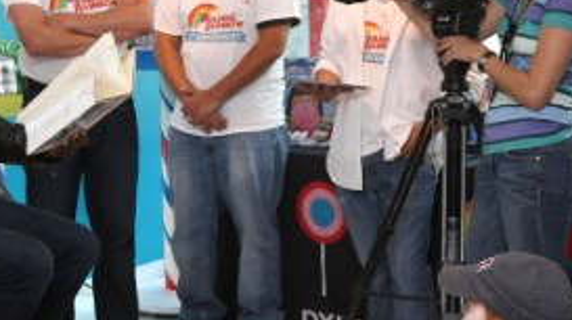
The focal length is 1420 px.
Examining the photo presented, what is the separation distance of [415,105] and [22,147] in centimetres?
140

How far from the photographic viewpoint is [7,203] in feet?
12.0

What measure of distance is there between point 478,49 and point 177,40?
1.38m

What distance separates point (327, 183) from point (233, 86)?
48 centimetres

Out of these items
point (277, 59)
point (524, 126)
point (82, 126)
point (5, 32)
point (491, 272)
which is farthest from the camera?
point (5, 32)

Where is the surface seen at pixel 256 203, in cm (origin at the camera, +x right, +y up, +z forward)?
(-10, -15, 487)

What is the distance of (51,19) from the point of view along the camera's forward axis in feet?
15.3

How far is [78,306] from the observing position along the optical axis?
583cm

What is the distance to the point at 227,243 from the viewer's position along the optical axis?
17.0ft

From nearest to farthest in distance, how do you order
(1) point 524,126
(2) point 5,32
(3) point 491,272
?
(3) point 491,272 → (1) point 524,126 → (2) point 5,32

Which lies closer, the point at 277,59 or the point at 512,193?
the point at 512,193

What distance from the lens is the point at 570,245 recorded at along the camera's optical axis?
14.4 ft

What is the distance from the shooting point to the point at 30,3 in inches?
185

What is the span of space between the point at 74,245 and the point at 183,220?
142cm

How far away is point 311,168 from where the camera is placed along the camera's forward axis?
495 centimetres

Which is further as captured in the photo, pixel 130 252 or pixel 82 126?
pixel 130 252

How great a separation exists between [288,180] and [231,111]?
0.36m

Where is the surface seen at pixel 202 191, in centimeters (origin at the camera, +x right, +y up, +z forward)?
(-29, -11, 498)

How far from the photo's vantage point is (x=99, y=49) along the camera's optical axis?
332cm

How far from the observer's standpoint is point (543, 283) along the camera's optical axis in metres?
2.48

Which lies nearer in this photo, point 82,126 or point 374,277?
point 82,126

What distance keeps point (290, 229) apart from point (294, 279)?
185 millimetres

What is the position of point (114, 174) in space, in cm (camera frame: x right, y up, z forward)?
(-58, -5, 478)
